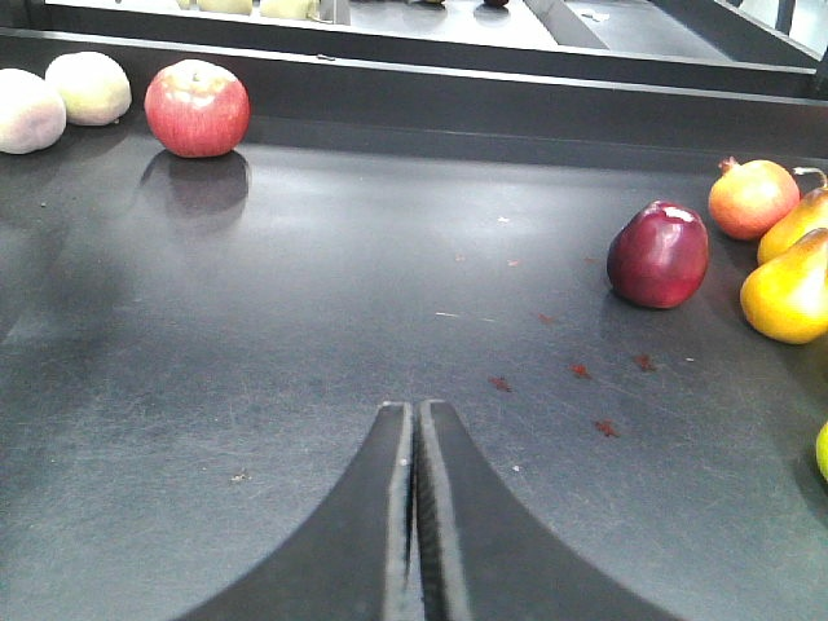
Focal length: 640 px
1. Determine the physical width of the dark red apple at pixel (660, 252).
1: 3.1 centimeters 2: 7.5 centimeters 3: 4.8 centimeters 4: 11.8 centimeters
2
2. what is distance of the dark red apple at pixel (660, 252) to the camera
1: 81.1 centimeters 2: 50.7 centimeters
2
3. How far away from the viewer does the glossy red apple at pixel (197, 104) sit?
1: 24.2 centimeters 2: 63.1 centimeters 3: 39.1 centimeters
2
